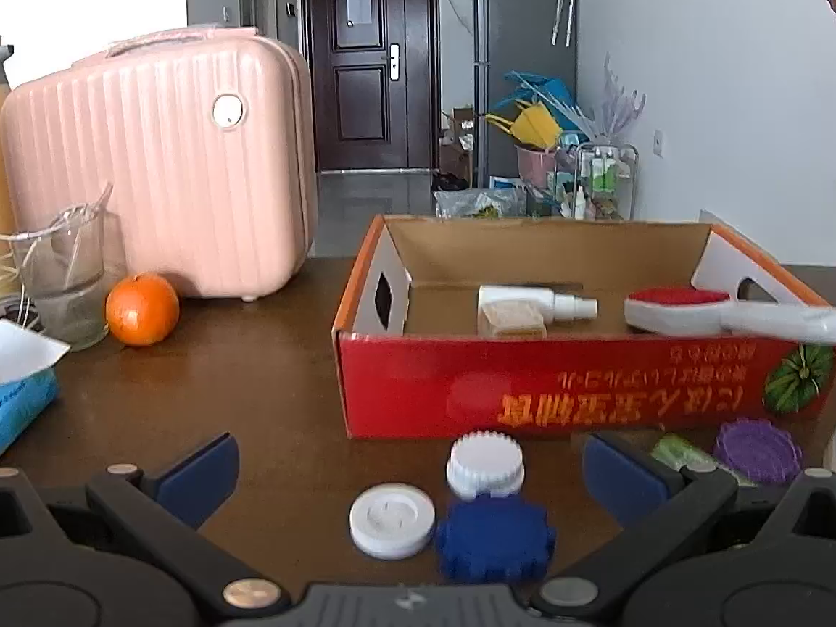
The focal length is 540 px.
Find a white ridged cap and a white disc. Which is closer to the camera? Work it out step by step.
White ridged cap: pixel (486, 464), depth: about 26.4 cm
White disc: pixel (391, 520), depth: about 23.9 cm
Compare the depths: 23.9 < 26.4
Closer: white disc
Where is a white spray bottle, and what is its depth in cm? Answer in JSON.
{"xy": [535, 301], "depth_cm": 41.4}
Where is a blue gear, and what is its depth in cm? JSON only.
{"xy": [494, 541], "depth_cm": 21.6}
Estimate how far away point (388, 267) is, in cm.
43.6
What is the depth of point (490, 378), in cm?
28.2
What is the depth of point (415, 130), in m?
4.53
